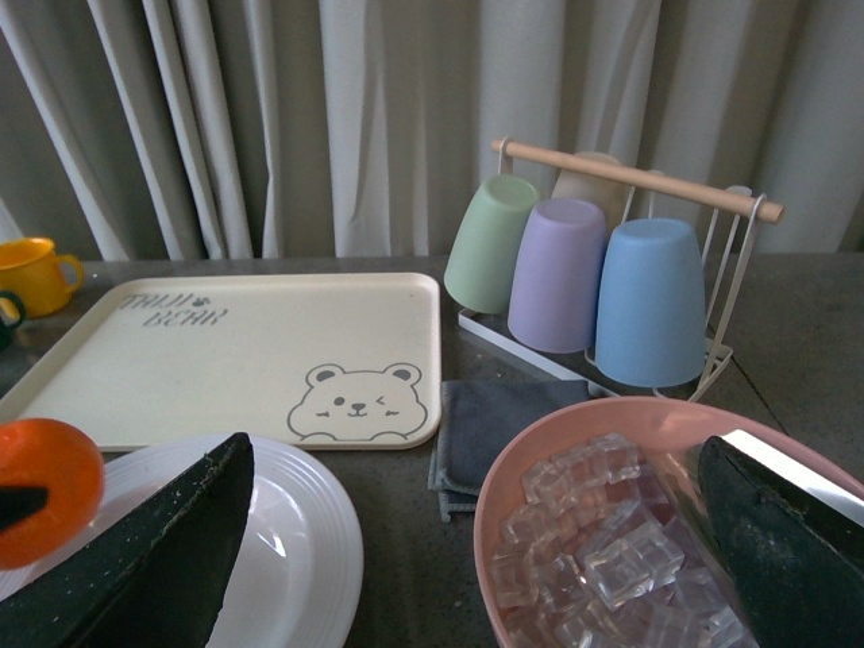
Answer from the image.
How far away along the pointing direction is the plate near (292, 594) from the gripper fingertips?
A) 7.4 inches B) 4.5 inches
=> B
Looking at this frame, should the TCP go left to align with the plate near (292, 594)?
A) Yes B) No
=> A
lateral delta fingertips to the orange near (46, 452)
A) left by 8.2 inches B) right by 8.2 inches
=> A
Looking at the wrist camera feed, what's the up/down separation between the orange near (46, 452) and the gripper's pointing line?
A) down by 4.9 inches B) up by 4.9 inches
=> A
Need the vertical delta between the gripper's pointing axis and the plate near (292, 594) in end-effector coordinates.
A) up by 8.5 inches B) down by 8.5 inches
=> B
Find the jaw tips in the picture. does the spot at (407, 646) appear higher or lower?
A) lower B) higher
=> A
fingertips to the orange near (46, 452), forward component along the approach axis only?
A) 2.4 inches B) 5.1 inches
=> B
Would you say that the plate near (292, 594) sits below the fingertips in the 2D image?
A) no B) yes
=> B
